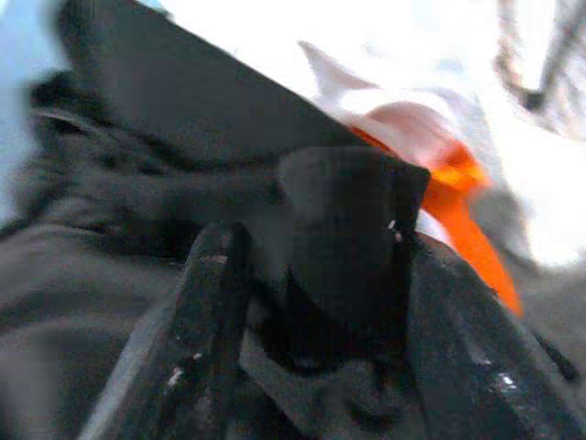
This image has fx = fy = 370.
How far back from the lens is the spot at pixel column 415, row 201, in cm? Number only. 8.6
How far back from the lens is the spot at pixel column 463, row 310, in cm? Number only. 6.5
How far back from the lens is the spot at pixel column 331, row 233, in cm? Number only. 8.0
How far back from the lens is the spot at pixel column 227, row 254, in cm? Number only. 7.5
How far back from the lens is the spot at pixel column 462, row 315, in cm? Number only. 6.5
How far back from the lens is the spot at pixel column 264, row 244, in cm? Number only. 9.3
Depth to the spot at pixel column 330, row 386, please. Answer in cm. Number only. 9.3
